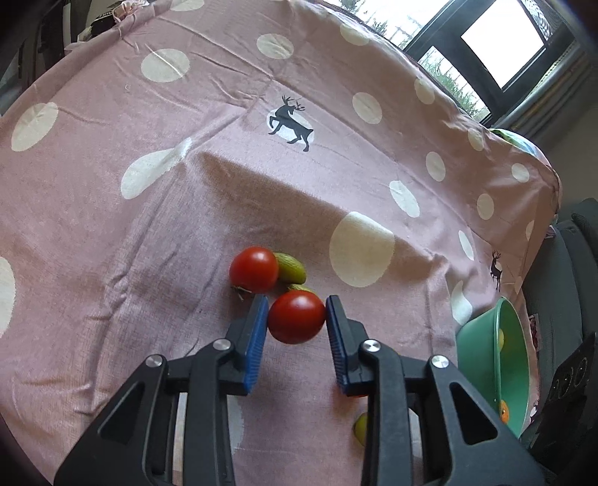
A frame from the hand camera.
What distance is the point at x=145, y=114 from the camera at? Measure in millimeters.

The camera is 169 mm from the point at x=145, y=114.

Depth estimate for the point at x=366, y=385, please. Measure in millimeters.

I'd estimate 65 mm.

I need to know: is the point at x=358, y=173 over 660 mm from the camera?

No

